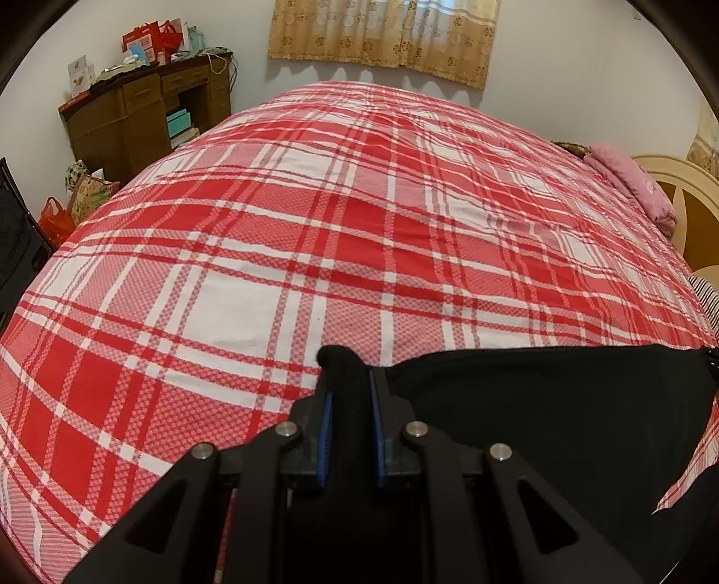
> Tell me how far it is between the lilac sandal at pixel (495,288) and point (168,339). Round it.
I can't find the lilac sandal in this picture.
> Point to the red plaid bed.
(278,252)
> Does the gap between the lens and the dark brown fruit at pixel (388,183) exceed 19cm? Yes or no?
I don't see the dark brown fruit anywhere in the frame.
